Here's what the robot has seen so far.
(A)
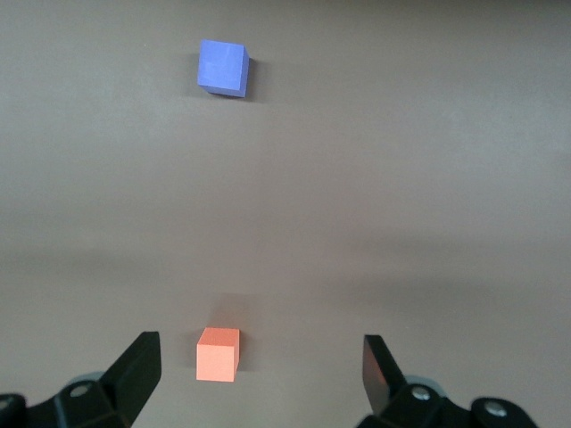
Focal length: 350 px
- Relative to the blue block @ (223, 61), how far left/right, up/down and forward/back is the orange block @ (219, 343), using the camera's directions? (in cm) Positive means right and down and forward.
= [-2.4, 41.9, 8.9]
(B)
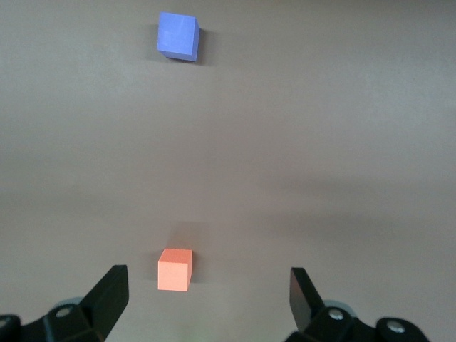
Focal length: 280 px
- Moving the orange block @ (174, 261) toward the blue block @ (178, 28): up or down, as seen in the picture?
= up
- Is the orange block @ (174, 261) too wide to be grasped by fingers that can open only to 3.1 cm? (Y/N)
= Y
